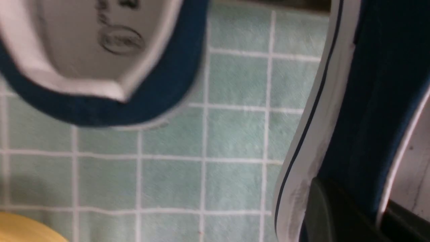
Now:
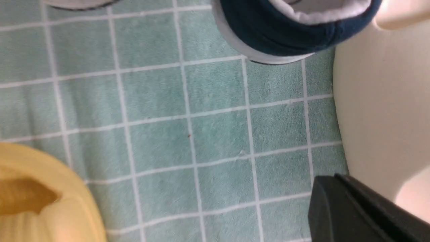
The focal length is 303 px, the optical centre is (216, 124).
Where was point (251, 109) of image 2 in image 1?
[265, 213]
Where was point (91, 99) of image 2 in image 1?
[108, 181]
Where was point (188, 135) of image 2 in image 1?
[199, 232]
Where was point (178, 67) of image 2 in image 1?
[200, 161]
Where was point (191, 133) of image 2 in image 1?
[202, 231]
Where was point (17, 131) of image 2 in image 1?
[27, 201]
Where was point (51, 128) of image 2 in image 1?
[62, 204]
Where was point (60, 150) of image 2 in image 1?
[68, 224]
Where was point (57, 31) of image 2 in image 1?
hidden
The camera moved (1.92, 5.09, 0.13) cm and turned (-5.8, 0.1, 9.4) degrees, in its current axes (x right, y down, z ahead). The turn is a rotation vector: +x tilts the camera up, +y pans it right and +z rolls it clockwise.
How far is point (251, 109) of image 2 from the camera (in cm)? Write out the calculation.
In image 1: (265, 213)
Lens distortion: small
Without the rotation = (265, 213) rotated by (5.8, -0.1, -9.4) degrees = (274, 172)
Shift in y = 172 − 109 = 63 px
Pixels from centre = 172 − 124 = 48 px
Depth = (focal length × move down − pixels from centre × move ahead) / shift = (303 × 5.09 − 48 × 0.13) / 63 = (1542.27 − 6.24) / 63 = 1536.03 / 63 = 24.4 cm
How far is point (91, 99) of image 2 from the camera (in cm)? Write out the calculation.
In image 1: (108, 181)
Lens distortion: small
Without the rotation = (108, 181) rotated by (5.8, -0.1, -9.4) degrees = (117, 166)
Shift in y = 166 − 99 = 67 px
Pixels from centre = 166 − 124 = 42 px
Depth = (focal length × move down − pixels from centre × move ahead) / shift = (303 × 5.09 − 42 × 0.13) / 67 = (1542.27 − 5.46) / 67 = 1536.81 / 67 = 22.9 cm
